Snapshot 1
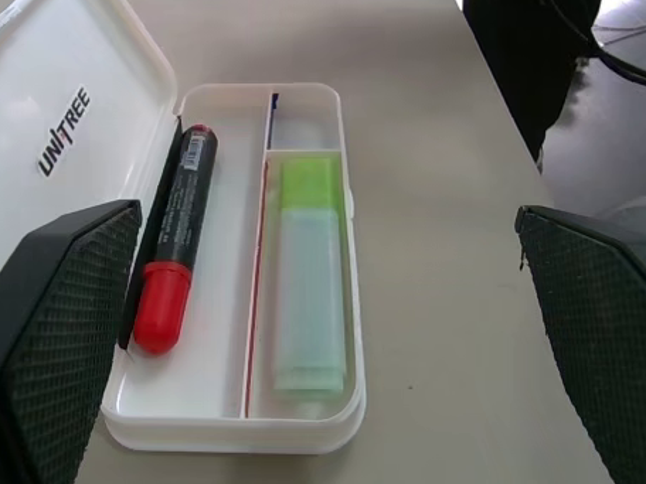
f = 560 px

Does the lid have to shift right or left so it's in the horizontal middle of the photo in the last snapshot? right
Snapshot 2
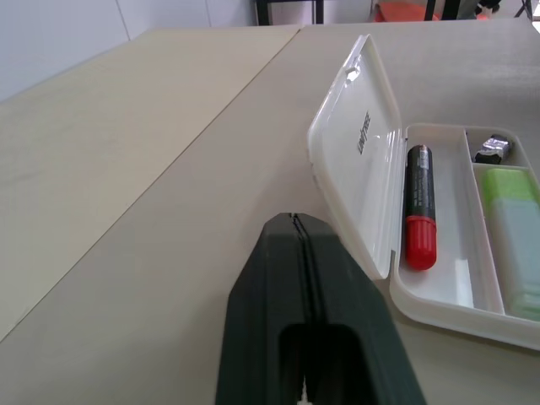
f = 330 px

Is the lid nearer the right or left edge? right
